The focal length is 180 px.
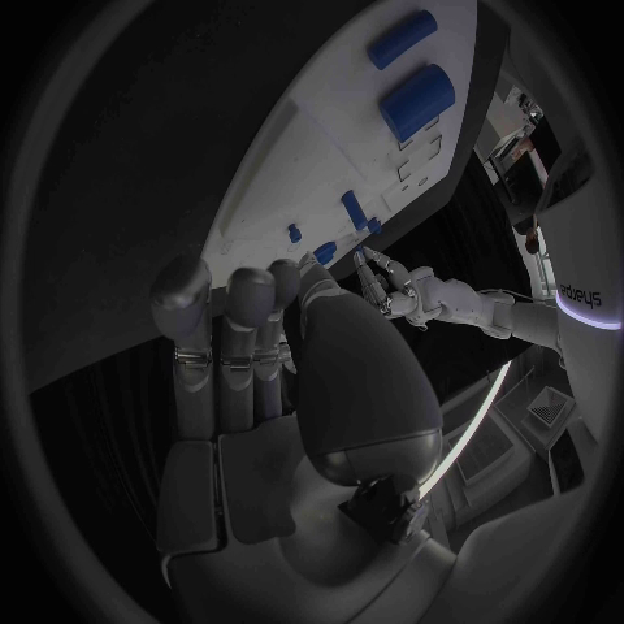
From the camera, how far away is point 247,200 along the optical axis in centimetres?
11.4

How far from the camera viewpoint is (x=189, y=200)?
103mm

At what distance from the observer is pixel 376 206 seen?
0.27 metres

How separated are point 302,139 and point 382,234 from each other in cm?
46.2

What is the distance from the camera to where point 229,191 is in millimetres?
115

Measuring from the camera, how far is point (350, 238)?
0.37 meters

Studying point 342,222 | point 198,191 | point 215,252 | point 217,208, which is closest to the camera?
point 198,191

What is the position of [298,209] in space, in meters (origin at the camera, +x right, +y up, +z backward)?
(-0.008, 0.079, -0.161)

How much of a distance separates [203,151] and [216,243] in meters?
0.08

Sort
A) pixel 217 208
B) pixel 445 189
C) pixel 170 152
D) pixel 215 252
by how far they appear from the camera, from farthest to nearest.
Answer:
pixel 445 189 → pixel 215 252 → pixel 217 208 → pixel 170 152

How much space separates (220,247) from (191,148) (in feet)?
0.30

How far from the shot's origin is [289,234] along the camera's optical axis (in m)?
0.19

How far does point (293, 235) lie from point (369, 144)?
11.0 cm

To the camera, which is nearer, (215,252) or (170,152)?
(170,152)

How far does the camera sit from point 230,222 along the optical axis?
12.3 cm

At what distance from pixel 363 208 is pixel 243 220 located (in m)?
0.20

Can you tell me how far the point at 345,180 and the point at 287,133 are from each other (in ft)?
0.29

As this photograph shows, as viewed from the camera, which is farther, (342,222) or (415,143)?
(342,222)

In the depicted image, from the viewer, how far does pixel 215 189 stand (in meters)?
0.11

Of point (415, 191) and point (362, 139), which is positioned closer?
point (362, 139)

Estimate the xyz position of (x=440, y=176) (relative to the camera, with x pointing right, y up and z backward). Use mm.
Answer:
(289, 235, -272)

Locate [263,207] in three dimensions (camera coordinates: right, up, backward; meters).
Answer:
(-0.035, 0.067, -0.130)

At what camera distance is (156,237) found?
0.11m
